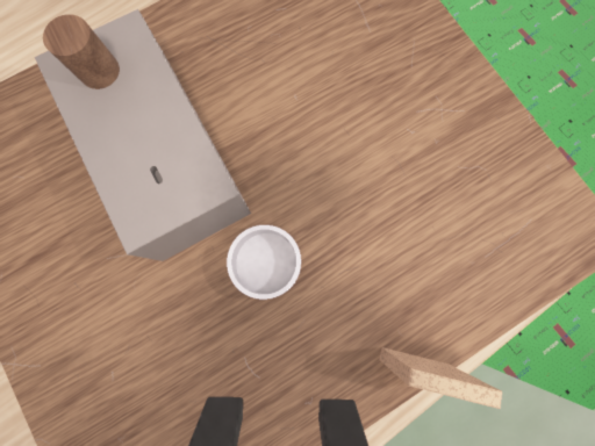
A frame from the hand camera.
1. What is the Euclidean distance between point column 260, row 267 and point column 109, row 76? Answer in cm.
15.6
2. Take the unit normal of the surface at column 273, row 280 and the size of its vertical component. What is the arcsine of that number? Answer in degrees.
90
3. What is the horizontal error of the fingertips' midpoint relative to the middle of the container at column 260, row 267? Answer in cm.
5.4
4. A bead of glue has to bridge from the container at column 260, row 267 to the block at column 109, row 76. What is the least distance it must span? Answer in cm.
1.5
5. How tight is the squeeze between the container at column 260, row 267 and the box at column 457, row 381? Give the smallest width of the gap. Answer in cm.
7.6
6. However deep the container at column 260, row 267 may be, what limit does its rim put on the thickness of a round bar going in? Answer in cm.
4.3
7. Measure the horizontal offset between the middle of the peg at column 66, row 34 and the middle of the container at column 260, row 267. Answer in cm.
15.9
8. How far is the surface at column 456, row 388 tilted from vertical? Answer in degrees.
89
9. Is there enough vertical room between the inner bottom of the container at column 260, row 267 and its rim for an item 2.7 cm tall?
No
